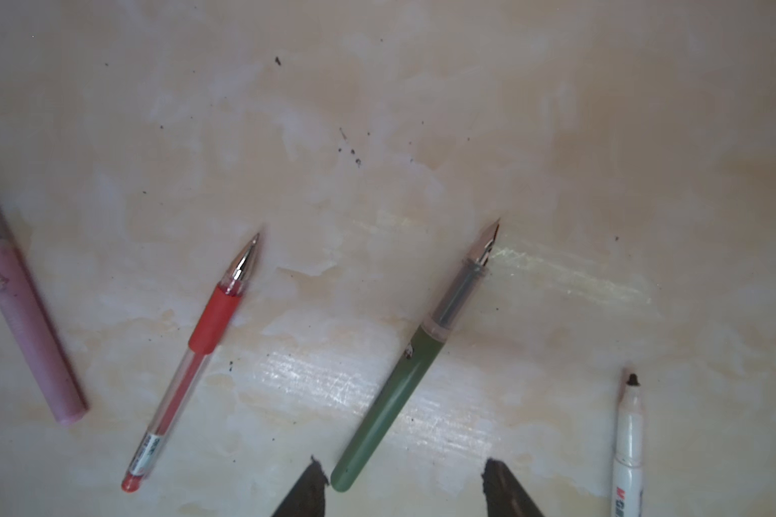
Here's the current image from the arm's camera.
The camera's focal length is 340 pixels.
To point right at the red pen at (226, 296), I need to shift 2.8 inches to the left and 0.9 inches up.
The left/right displacement of the lilac-pink pen at (34, 341) relative to the tool tip is 6.5 inches to the left.
The gripper's remaining advance to be level with the red pen at (226, 296) is 2.3 inches.
